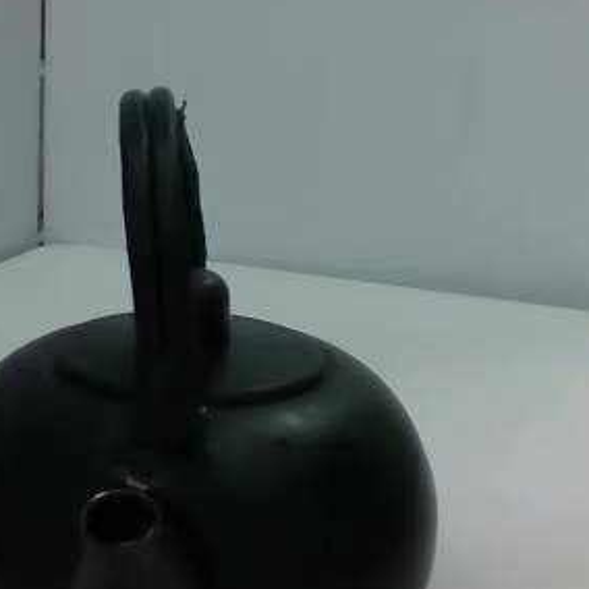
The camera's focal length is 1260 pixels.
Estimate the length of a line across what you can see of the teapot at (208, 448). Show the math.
Actual span ~ 12.1 cm
Opposite edges: (19, 350), (429, 564)
Span in pixels = sqrt((429 - 19)**2 + (564 - 350)**2) = 462 px
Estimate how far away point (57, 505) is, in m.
0.297
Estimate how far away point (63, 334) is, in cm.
35.1
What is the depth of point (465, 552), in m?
0.422
